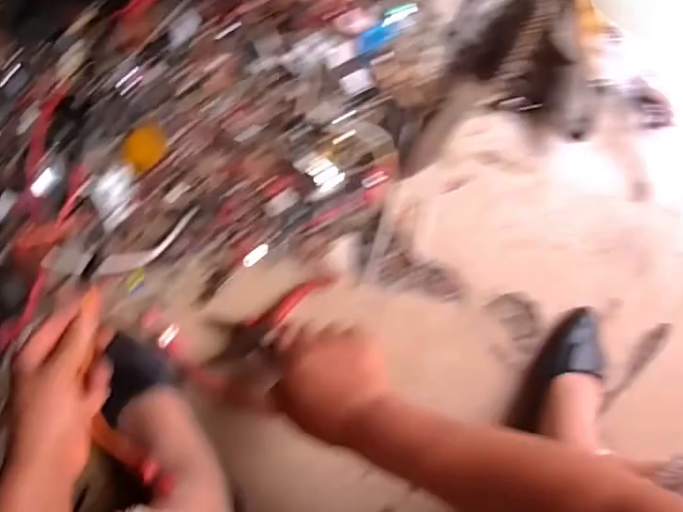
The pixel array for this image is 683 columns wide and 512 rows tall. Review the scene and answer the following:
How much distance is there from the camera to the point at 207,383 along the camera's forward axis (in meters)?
0.53

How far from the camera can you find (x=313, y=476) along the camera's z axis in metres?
0.57

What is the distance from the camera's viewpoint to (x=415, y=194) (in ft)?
1.84

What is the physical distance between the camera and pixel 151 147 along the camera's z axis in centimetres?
49.9

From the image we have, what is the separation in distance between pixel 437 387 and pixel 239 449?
21.0cm

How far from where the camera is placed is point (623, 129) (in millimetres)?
599

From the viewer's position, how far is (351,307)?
0.54m

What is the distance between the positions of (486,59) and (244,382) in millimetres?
392

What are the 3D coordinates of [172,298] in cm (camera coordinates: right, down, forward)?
(-15.8, 3.9, 52.6)

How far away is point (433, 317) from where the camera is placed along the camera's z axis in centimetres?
57.5

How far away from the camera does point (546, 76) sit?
0.55 meters

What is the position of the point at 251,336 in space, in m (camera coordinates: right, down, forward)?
(-0.083, 0.074, 0.528)

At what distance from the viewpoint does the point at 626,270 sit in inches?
24.53

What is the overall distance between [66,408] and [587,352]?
507mm

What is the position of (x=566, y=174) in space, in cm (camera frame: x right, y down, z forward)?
(24.3, -9.1, 59.3)
